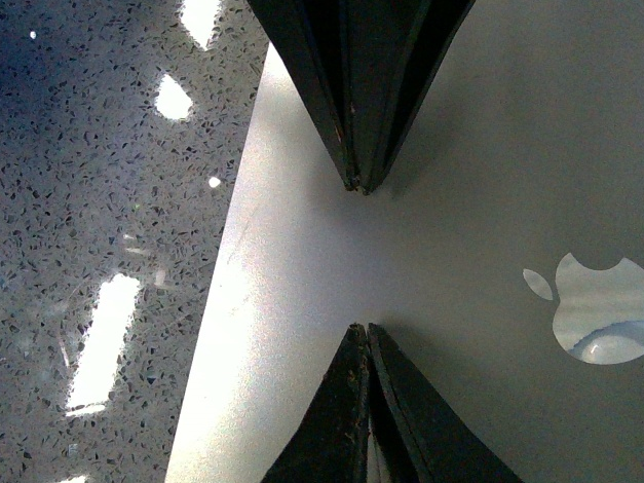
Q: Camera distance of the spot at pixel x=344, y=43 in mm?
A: 79 mm
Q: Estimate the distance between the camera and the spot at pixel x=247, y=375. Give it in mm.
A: 115 mm
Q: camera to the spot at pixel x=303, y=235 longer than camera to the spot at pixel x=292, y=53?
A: Yes
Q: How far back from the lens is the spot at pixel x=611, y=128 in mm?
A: 119 mm
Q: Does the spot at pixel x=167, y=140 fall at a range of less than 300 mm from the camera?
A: Yes
